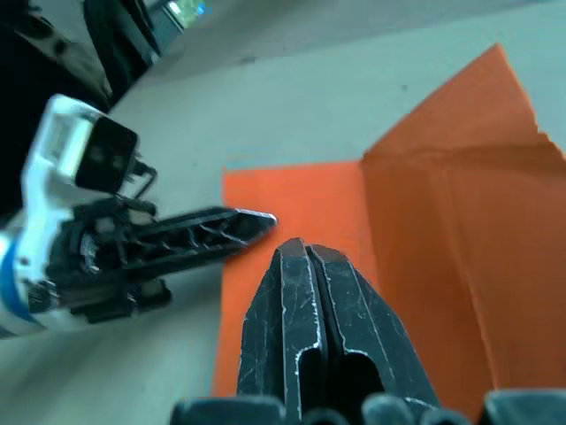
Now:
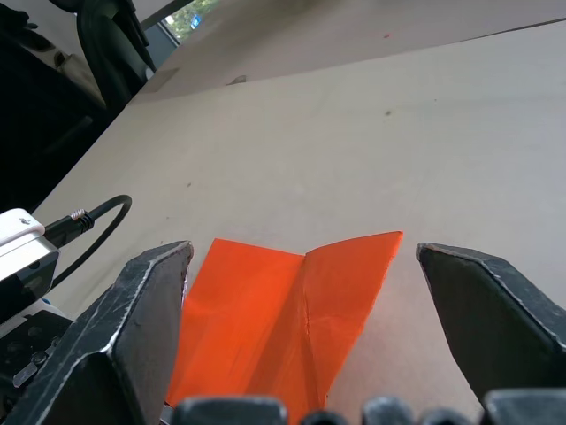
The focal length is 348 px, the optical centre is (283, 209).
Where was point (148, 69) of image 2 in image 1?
[153, 52]
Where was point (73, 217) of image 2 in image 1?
moved
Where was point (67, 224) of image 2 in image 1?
moved
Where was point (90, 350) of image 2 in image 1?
on the gripper
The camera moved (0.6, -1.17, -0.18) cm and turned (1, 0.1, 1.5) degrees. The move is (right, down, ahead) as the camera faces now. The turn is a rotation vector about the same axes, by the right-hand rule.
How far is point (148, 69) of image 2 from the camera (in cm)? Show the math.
Match in image 1: (153, 52)
Lens distortion: small
With the camera's turn undone = (153, 52) rotated by (-1, -0.1, -1.5) degrees = (149, 63)
Disparity in y = 63 - 69 = -6 px, too small to triangulate
Depth: about 75.7 cm
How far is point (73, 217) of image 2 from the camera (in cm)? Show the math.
Match in image 1: it moved, so can't triangulate
Depth: about 18.2 cm
